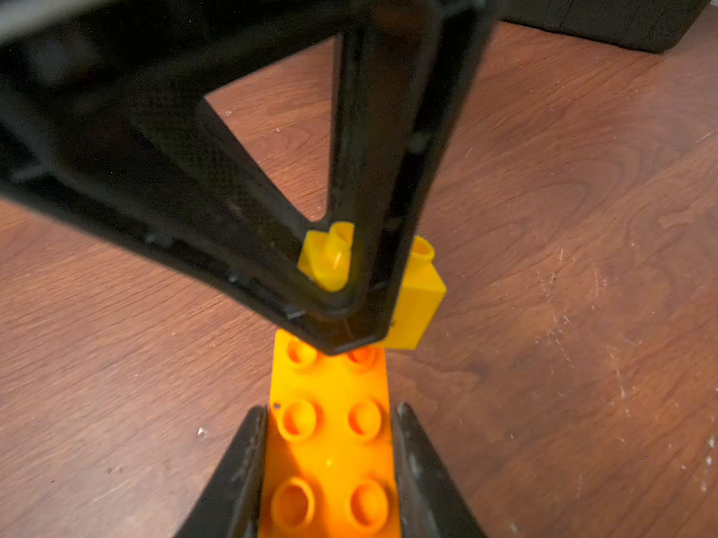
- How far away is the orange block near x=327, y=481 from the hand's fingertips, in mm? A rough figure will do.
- 14mm
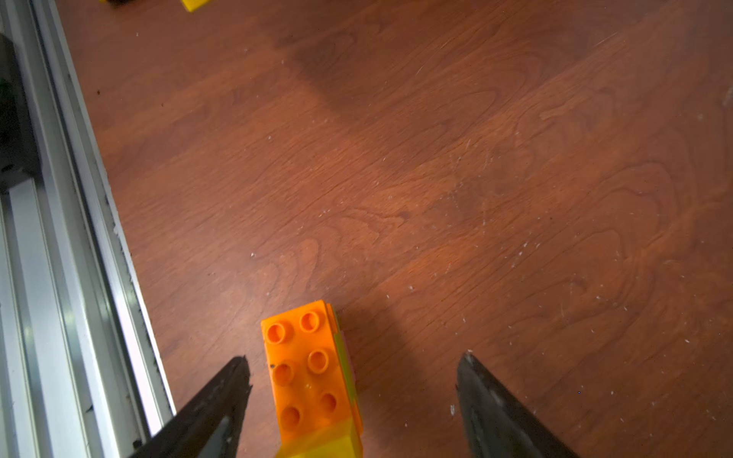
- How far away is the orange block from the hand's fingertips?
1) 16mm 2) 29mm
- 2
